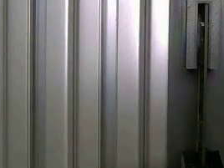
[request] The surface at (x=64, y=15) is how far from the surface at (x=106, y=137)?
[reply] 0.072 metres.
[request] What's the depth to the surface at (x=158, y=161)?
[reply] 0.182 metres.
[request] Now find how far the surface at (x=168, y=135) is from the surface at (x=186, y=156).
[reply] 0.031 metres.
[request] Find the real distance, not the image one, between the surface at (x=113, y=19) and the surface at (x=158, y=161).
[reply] 0.082 metres.
